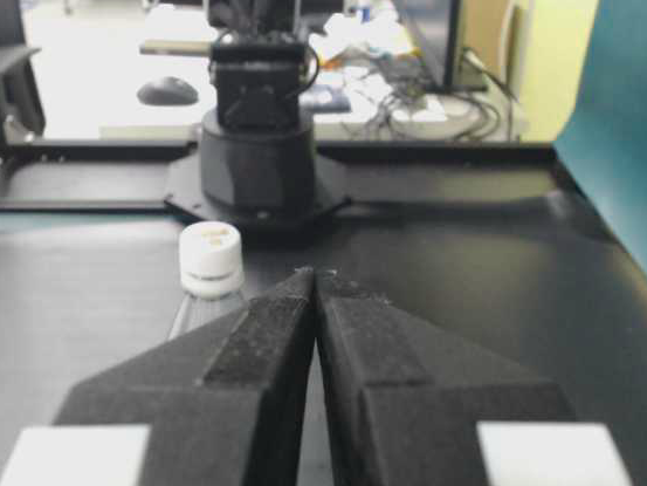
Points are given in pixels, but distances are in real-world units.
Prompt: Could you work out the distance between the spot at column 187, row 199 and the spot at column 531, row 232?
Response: From the spot at column 187, row 199 to the spot at column 531, row 232 it is 0.374 m.

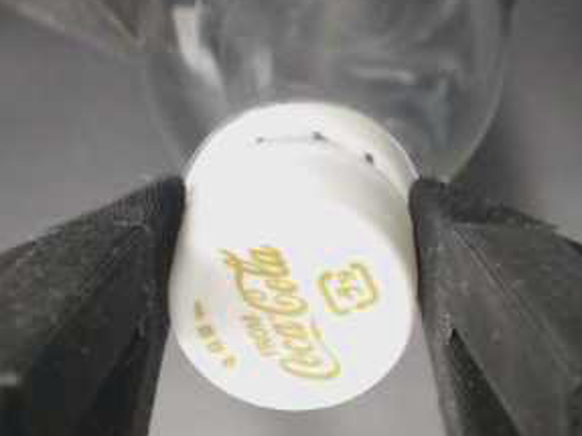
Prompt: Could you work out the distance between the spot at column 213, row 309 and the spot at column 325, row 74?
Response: From the spot at column 213, row 309 to the spot at column 325, row 74 it is 0.054 m.

